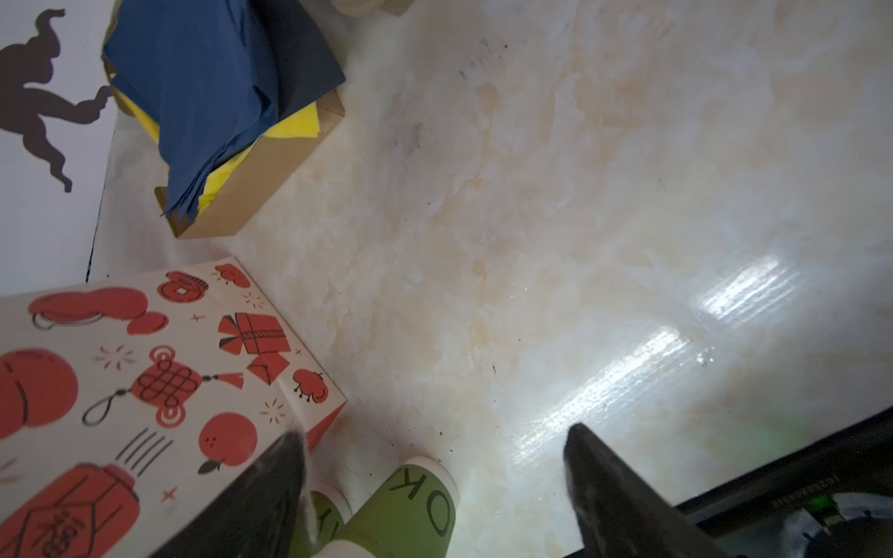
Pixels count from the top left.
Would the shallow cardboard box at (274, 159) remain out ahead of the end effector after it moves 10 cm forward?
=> yes
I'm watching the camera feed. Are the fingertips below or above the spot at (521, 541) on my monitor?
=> above
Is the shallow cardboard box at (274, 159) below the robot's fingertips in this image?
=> no
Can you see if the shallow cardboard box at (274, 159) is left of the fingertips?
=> yes
